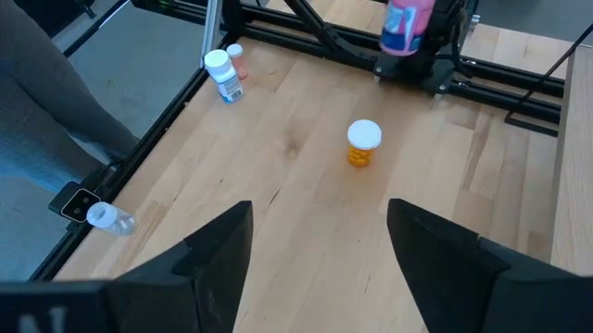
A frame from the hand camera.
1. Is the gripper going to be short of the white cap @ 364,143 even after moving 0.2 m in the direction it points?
Yes.
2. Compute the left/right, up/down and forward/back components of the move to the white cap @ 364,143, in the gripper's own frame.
8 cm to the right, 6 cm down and 29 cm forward.
